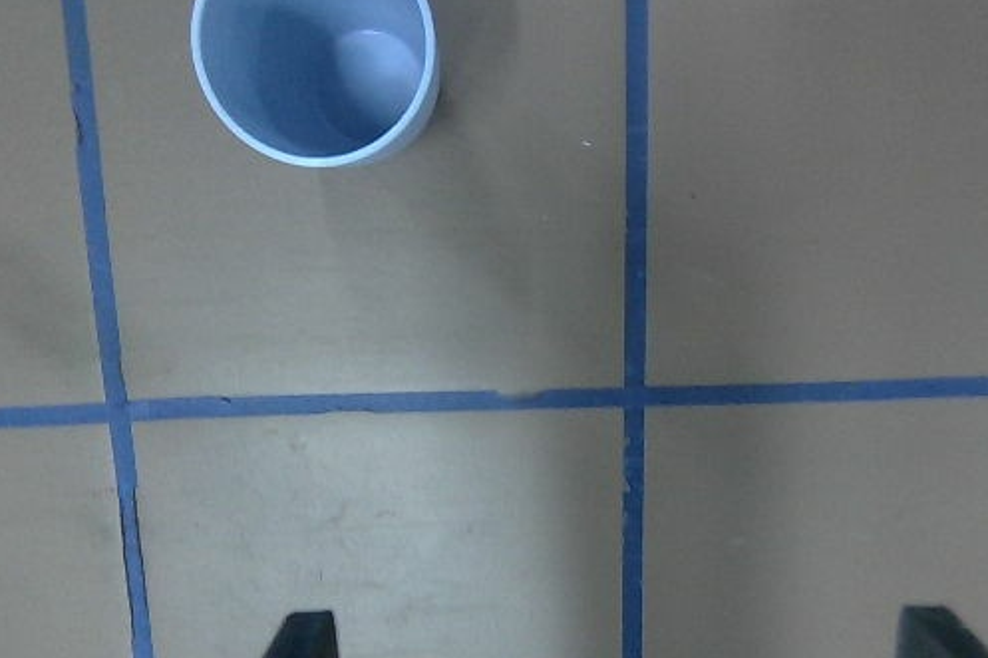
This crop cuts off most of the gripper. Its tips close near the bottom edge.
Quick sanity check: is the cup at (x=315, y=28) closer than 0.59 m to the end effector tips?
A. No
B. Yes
B
